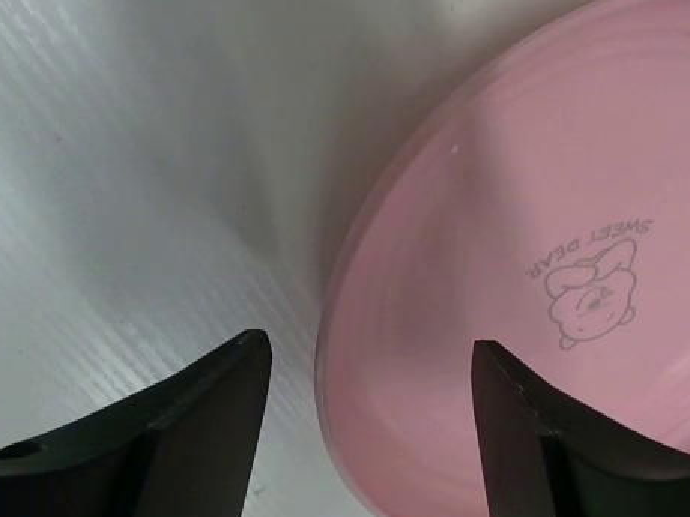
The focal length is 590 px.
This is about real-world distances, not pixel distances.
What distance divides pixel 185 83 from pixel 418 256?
78mm

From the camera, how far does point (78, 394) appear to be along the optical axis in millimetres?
171

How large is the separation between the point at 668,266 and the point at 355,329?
11.2 centimetres

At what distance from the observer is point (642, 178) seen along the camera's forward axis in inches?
6.96

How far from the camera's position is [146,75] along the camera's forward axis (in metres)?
0.138

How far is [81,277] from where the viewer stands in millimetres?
156

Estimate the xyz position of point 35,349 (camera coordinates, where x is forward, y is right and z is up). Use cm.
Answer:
(16.3, -8.2, -2.4)

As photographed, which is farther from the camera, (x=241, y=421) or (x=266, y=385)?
(x=266, y=385)

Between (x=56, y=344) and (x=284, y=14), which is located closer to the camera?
(x=284, y=14)

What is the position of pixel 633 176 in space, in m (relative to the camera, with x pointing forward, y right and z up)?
(0.176, 0.089, 0.025)

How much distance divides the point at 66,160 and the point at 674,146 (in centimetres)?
16.9

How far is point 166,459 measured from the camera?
0.280 feet

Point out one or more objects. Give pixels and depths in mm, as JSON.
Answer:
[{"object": "pink plate", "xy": [617, 247], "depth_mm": 187}]

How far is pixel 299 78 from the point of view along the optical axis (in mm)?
145

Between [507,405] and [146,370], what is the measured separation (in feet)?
0.369

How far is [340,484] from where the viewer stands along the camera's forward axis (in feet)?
0.689

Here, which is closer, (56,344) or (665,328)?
(56,344)

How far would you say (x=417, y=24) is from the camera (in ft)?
0.474
